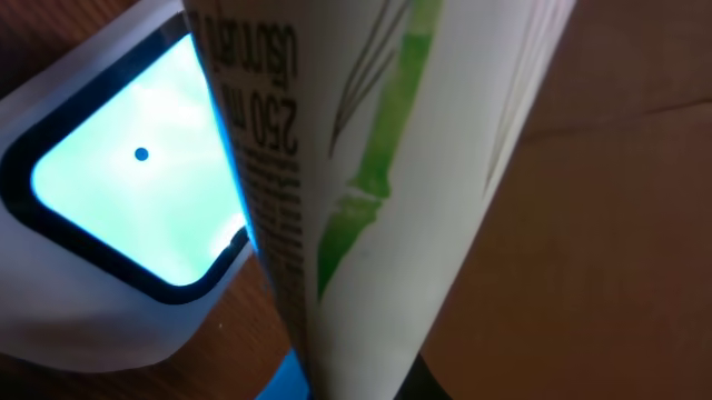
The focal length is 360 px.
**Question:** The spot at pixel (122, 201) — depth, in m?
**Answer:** 0.107 meters

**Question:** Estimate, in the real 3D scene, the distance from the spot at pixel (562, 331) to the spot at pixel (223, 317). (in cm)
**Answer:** 26.2 centimeters

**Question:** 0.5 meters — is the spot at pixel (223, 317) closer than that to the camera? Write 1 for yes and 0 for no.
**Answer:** 1

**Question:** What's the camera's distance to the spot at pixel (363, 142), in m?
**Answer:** 0.054 meters

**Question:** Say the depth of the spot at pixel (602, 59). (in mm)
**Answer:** 169 millimeters

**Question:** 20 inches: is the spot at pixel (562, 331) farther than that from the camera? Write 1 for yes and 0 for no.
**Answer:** 0

